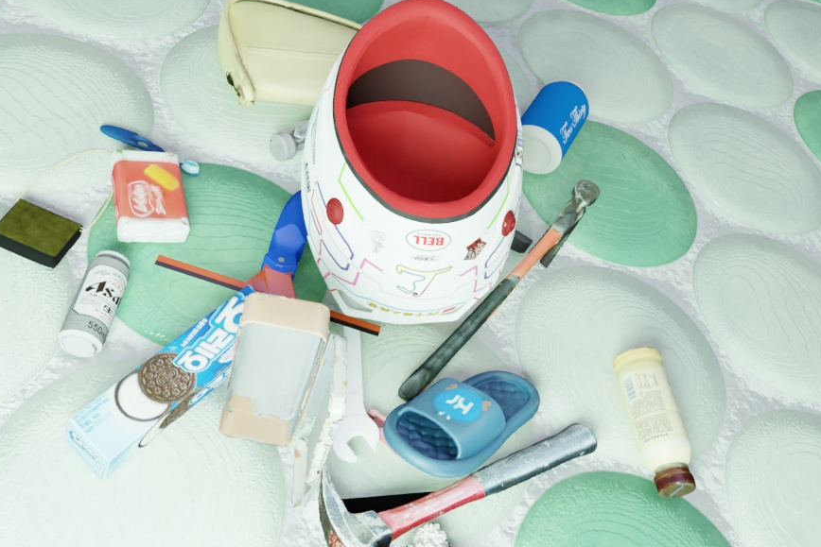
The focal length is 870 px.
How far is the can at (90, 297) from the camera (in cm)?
87.4
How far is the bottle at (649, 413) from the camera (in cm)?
96.2
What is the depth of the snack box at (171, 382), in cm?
84.0
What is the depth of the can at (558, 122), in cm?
122.1
